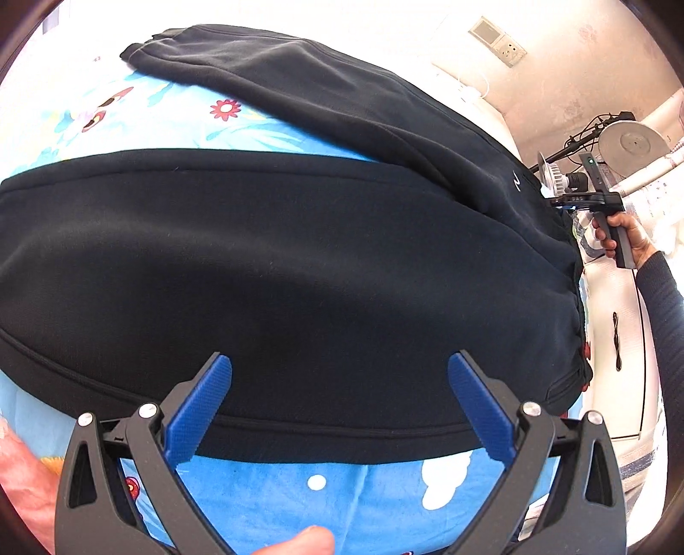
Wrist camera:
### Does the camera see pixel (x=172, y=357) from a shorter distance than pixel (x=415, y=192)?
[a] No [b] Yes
[b] Yes

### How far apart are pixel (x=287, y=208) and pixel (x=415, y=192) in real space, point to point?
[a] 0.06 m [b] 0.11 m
[b] 0.11 m

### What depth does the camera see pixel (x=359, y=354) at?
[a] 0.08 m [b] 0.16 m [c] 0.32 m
[b] 0.16 m

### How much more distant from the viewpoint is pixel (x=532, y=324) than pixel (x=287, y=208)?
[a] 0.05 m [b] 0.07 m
[a] 0.05 m

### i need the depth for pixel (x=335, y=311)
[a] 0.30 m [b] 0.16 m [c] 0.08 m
[b] 0.16 m

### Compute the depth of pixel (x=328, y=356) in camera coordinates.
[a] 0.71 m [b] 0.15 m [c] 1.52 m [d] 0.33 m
[b] 0.15 m

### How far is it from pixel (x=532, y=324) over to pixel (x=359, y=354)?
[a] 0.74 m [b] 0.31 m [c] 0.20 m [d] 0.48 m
[c] 0.20 m

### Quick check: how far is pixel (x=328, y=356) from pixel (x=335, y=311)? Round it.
0.03 m

